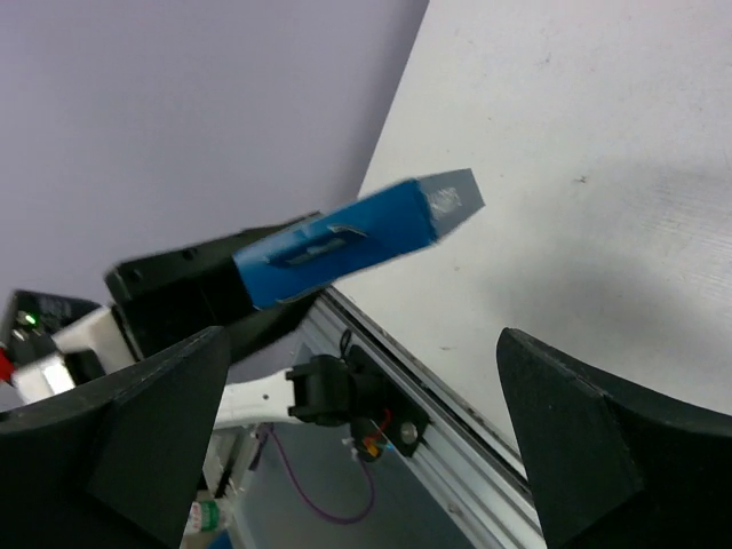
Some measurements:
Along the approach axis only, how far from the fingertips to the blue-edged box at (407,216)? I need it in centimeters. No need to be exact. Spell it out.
Seven centimetres.
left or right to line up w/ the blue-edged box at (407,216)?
Right.
